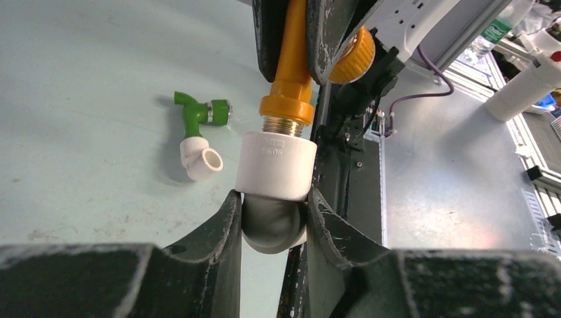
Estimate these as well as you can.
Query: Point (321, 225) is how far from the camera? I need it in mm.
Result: Close to 96 mm.
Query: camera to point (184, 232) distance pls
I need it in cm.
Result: Roughly 33.5 cm from the viewpoint.
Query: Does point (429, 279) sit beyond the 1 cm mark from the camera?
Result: Yes
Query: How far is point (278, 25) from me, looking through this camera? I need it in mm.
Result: Estimated at 140 mm.
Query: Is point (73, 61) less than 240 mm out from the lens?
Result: No
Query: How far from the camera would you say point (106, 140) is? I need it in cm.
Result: 36.8 cm.
